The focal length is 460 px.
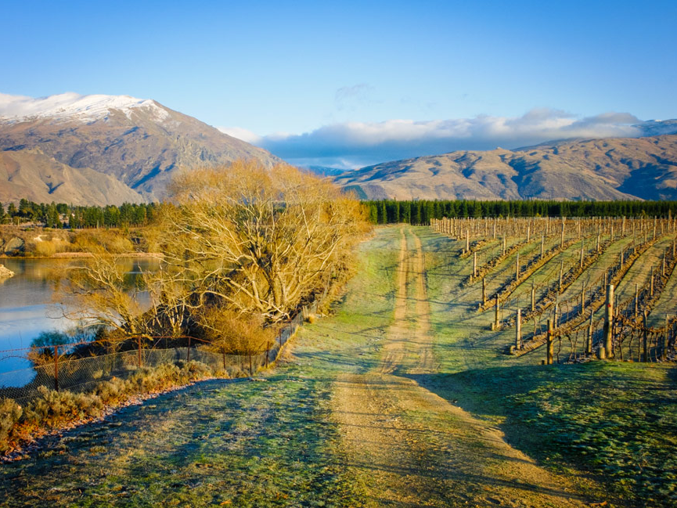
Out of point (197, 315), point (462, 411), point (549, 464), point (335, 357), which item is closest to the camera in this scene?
point (549, 464)

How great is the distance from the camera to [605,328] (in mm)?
17961

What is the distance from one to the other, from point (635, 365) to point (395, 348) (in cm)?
1217

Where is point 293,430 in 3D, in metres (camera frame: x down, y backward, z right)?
(4.22, -11.05, -1.07)

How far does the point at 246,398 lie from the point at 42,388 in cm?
538

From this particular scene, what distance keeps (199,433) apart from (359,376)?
960 cm

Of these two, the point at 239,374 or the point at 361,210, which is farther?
the point at 361,210

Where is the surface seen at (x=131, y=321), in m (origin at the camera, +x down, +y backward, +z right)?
(4.40, -29.81, -13.52)

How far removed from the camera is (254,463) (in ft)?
28.7

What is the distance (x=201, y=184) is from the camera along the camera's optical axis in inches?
1215

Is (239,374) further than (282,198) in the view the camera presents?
No

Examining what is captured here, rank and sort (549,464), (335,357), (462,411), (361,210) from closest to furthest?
(549,464), (462,411), (335,357), (361,210)

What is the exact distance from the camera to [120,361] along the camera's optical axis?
1804cm

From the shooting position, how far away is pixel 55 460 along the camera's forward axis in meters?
8.43

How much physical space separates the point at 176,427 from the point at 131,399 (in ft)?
10.6

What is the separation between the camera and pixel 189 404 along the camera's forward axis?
12582 mm

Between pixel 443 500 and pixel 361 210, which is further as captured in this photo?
pixel 361 210

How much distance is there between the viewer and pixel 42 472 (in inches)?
310

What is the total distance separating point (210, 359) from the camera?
19182 mm

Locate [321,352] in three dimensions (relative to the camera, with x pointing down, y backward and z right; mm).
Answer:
(5139, -24092, -910)

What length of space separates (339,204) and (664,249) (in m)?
31.1

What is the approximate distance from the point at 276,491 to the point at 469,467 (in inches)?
148

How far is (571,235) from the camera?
178 ft
